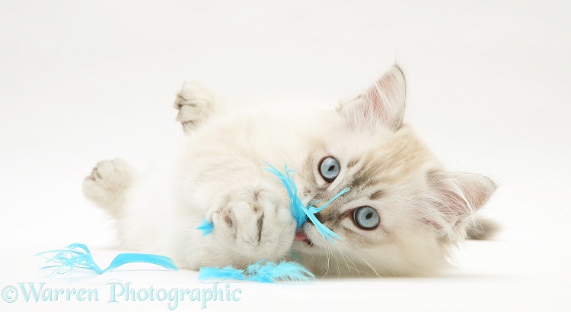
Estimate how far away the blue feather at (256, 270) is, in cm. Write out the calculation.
Endpoints: (198, 273), (312, 273)
Real size ≈ 5.9 cm
Size in pixels = 312 - 198 = 114 px
Focal length ≈ 920 px
Depth = focal length * real size / size in pixels = 920 * 5.9 / 114 = 47.6 cm
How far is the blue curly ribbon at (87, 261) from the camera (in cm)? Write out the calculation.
Endpoints: (36, 256), (169, 258)
Real size ≈ 7.5 cm
Size in pixels = sqrt((169 - 36)^2 + (258 - 256)^2) = 133 px
Depth = focal length * real size / size in pixels = 920 * 7.5 / 133 = 51.9 cm
